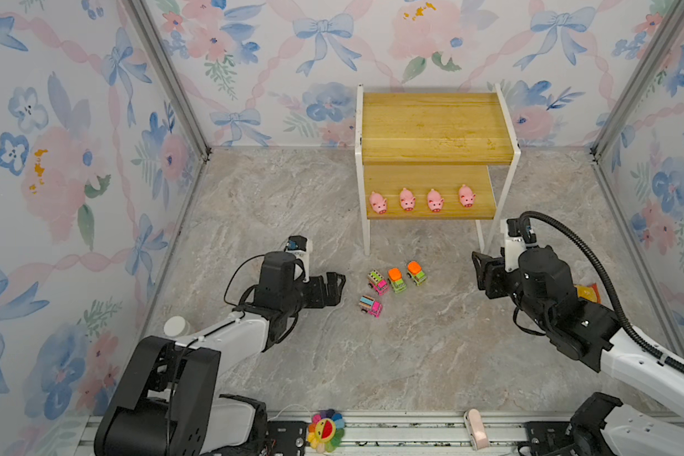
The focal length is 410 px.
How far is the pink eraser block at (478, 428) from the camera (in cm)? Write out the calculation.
True size ≈ 7.2 cm
Endpoints: (474, 407), (483, 448)
Size in pixels = √((483 − 474)² + (448 − 407)²) = 42 px
Distance = focal length × true size ÷ size in pixels = 410 × 7.2 ÷ 42 = 70.3 cm
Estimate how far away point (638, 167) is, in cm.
108.4
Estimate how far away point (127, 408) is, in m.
0.435
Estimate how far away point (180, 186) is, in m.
1.157
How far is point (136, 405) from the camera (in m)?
0.436
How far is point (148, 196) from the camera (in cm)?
99.6
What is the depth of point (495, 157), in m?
0.755
